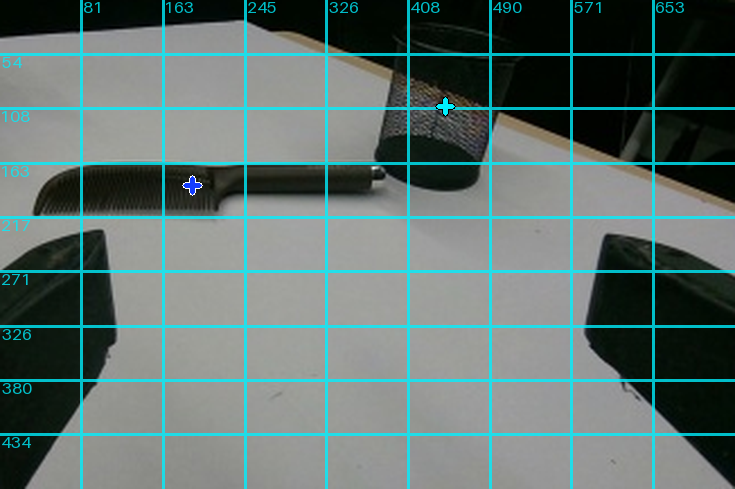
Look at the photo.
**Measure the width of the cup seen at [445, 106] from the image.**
0.074 meters

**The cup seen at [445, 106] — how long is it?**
0.122 meters

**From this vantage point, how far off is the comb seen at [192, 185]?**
0.311 meters

